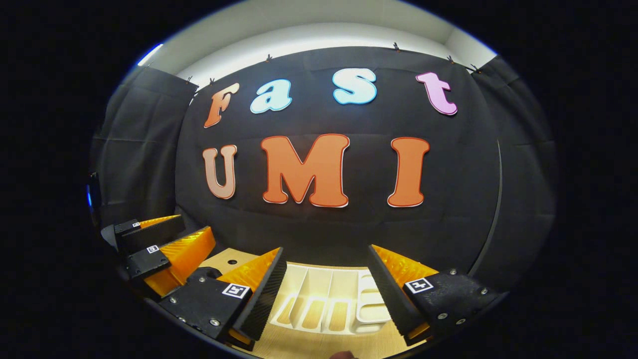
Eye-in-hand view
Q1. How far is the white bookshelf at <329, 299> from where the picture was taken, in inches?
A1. 16.3 inches.

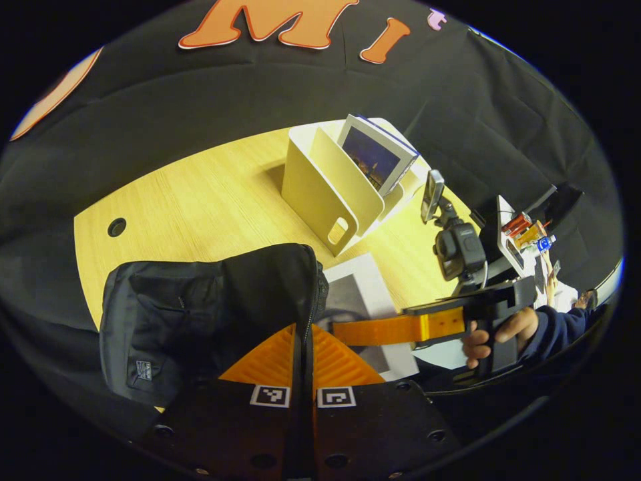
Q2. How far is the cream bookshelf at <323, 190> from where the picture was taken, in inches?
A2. 14.8 inches.

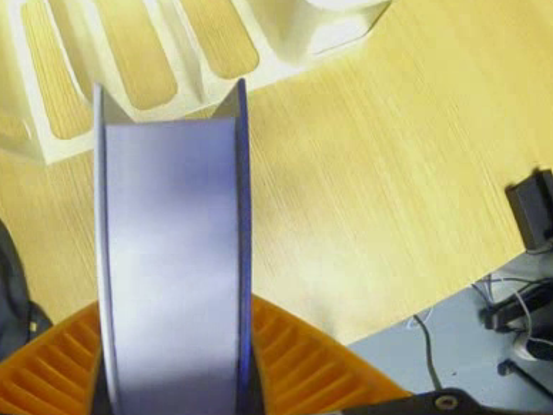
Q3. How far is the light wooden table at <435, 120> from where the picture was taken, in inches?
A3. 16.2 inches.

